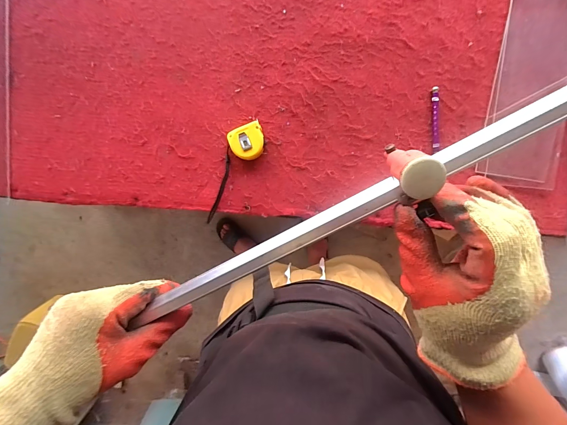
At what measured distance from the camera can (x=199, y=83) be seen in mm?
583

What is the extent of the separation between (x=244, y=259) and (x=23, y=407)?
8.69 inches

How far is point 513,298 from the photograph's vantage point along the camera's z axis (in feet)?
0.601

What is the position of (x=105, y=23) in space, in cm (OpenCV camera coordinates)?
(-37.2, -39.8, 60.1)

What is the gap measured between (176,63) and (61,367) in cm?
55.5

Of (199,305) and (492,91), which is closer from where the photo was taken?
(492,91)

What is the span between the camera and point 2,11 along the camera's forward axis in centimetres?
61.6

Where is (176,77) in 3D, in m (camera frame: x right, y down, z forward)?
(-0.219, -0.281, 0.587)

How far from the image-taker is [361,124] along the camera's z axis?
0.551m

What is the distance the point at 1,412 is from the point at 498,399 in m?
0.439

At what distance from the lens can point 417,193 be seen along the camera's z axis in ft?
0.606

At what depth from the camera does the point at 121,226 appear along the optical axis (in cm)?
148.5

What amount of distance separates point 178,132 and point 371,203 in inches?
19.27

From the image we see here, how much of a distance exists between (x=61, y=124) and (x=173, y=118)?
24.3cm

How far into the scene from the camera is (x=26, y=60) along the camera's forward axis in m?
0.617

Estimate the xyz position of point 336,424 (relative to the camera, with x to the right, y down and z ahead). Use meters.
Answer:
(0.044, 0.174, 0.232)

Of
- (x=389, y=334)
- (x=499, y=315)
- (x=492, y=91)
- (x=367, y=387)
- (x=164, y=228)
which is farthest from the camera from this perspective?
(x=164, y=228)

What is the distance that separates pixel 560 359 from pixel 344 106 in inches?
63.34

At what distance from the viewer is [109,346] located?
0.276m

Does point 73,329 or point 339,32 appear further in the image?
point 339,32

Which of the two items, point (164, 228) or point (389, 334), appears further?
point (164, 228)

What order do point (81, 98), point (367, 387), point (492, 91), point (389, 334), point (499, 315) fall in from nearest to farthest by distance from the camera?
point (499, 315) < point (367, 387) < point (389, 334) < point (492, 91) < point (81, 98)

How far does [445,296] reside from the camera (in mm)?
215
